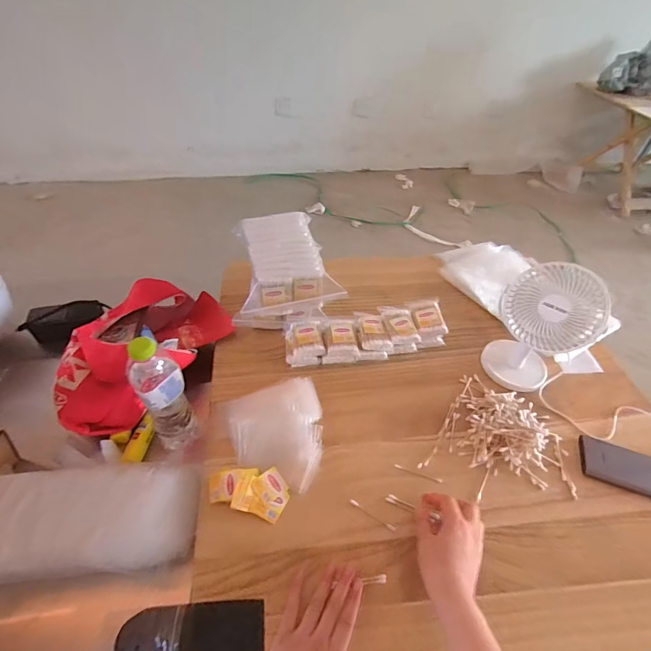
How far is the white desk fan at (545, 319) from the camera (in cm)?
63.2
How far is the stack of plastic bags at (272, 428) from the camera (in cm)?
57.8
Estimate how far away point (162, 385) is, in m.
0.534
